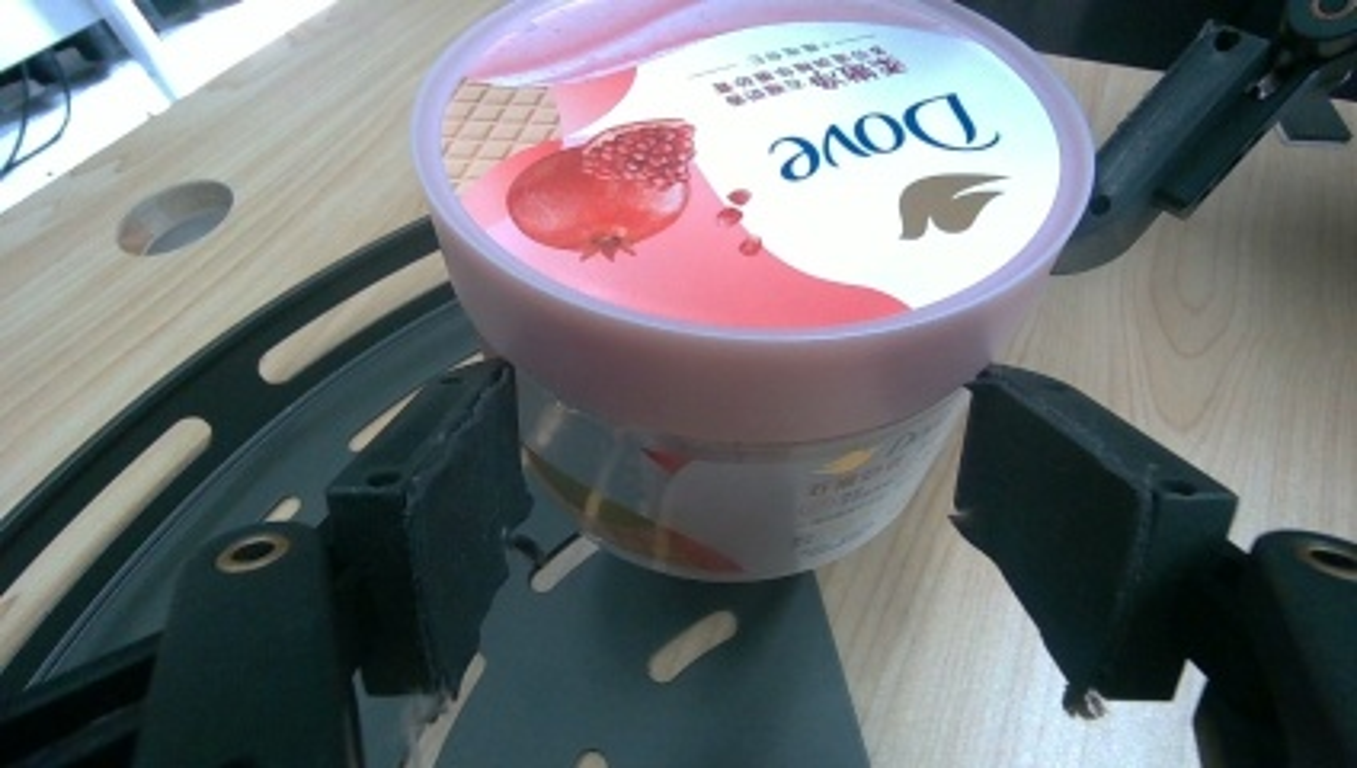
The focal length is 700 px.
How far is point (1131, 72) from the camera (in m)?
0.312
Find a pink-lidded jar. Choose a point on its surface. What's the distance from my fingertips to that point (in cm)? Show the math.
Where the fingertips would meet: at (737, 430), depth ≈ 11.4 cm
Pink-lidded jar: at (756, 187), depth ≈ 8.1 cm
Forward = object depth - fingertip depth = 8.1 - 11.4 = -3.3 cm
Right of the fingertips ≈ 0.0 cm
Down from the fingertips ≈ -3.0 cm
Straight-line distance = sqrt(forward^2 + right^2 + down^2) = sqrt((-3.3)^2 + 0.0^2 + (-3.0)^2) = 4.5 cm
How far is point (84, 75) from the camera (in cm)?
169.8
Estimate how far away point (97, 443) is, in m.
0.182
